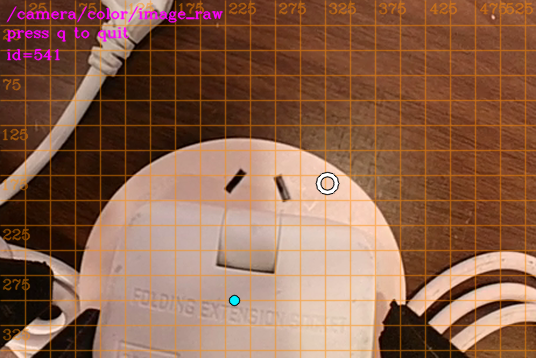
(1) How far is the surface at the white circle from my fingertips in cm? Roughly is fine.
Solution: 5 cm
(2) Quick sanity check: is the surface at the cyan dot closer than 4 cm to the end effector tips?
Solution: Yes
